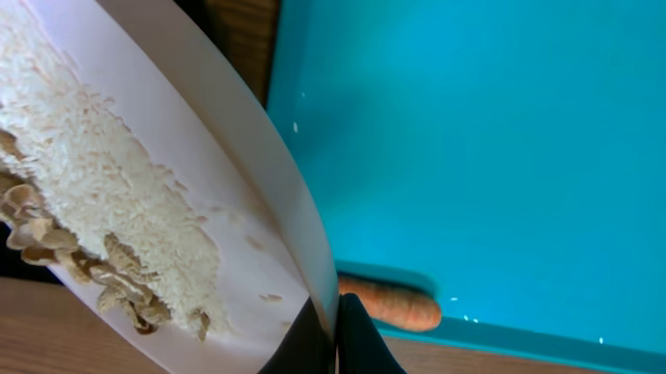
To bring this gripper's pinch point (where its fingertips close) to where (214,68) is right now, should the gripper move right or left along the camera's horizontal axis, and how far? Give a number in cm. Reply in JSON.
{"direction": "left", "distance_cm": 2.2}

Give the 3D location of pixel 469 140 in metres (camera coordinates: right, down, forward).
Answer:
(0.085, -0.030, 0.212)

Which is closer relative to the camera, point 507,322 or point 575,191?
point 575,191

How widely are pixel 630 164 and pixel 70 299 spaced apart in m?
0.423

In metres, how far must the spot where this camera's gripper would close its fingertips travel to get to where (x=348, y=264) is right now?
0.159

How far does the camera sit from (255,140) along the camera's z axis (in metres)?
0.068

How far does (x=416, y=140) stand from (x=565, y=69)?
0.093 metres

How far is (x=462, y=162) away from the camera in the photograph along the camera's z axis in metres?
0.218

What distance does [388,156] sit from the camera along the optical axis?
216 mm

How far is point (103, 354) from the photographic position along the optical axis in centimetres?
29.8

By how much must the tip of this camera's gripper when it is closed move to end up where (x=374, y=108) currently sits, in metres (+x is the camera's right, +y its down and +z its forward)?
(0.025, -0.082, 0.109)

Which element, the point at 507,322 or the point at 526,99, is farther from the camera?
the point at 507,322

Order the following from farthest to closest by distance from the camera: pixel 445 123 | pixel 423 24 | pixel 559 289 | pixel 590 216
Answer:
1. pixel 559 289
2. pixel 590 216
3. pixel 445 123
4. pixel 423 24

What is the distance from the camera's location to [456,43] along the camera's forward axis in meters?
0.188

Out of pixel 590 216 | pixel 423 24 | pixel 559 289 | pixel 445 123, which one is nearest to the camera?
pixel 423 24

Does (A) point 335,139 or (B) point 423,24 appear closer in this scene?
(B) point 423,24

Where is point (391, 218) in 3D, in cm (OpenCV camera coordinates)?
(4.0, 2.1, 23.6)

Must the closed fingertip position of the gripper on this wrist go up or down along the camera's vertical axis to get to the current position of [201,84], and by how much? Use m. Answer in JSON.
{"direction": "up", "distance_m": 0.053}

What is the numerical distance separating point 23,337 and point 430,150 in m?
0.370

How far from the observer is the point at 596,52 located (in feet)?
0.621

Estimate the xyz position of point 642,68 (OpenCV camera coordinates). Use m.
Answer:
(0.177, -0.069, 0.193)

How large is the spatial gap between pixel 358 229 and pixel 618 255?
19.5cm

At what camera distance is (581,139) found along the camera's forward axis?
21.1 centimetres

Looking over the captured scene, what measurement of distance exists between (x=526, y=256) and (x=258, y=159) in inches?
9.68

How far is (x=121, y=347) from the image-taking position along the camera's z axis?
0.294 meters

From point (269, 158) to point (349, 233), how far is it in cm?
17.6

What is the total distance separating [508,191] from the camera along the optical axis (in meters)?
0.226
